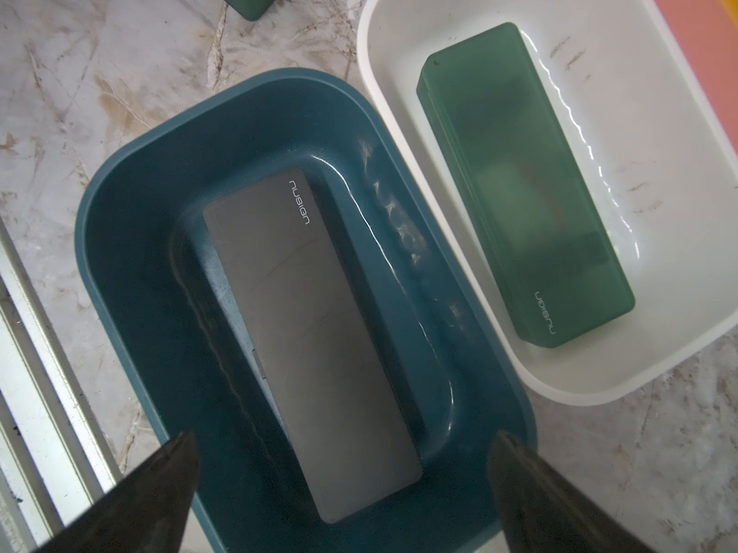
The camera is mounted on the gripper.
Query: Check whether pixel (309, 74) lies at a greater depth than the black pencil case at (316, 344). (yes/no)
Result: No
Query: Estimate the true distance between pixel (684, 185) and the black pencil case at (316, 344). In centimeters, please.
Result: Approximately 24.3 cm
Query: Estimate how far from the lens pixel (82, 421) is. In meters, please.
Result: Approximately 0.191 m
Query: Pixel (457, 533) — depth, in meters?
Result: Approximately 0.162 m
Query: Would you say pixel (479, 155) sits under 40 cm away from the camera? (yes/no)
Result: Yes
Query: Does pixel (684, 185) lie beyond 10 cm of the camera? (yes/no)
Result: Yes
